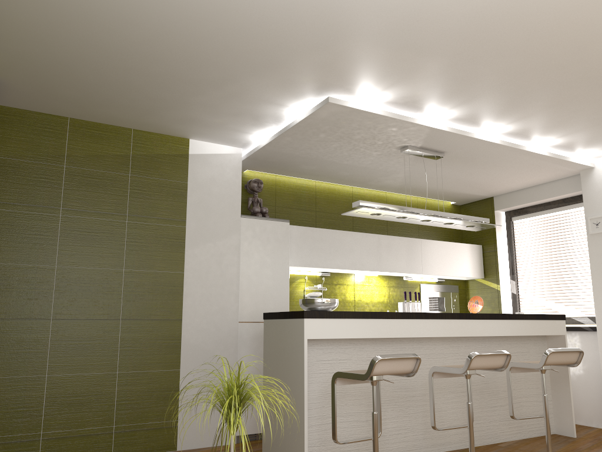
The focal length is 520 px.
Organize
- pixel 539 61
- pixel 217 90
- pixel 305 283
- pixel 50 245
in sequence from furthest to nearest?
1. pixel 305 283
2. pixel 50 245
3. pixel 217 90
4. pixel 539 61

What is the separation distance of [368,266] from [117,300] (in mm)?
2742

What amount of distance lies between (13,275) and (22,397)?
36.1 inches

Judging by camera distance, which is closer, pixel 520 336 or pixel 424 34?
pixel 424 34

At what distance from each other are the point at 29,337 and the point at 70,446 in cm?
89

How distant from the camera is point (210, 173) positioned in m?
4.94

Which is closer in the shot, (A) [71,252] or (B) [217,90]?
(B) [217,90]

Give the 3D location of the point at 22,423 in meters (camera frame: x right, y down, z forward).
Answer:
(-2.06, 1.46, 3.86)

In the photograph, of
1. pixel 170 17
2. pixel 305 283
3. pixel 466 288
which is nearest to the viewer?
pixel 170 17

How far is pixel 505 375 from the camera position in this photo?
4838 mm

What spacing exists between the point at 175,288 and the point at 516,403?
130 inches

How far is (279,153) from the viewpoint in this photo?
5.06 metres

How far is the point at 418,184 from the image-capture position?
6.16m

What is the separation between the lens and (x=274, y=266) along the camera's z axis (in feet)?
16.8

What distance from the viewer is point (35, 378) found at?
156 inches

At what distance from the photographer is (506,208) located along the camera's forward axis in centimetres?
657

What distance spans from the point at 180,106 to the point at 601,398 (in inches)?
197

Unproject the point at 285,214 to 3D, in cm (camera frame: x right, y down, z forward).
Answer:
(-17, -13, 582)

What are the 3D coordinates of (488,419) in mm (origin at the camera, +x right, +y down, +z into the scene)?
(1666, 1724, 4640)

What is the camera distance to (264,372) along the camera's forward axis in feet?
13.5

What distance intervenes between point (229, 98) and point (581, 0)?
241 cm

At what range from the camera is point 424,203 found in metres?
6.90

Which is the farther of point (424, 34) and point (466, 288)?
point (466, 288)
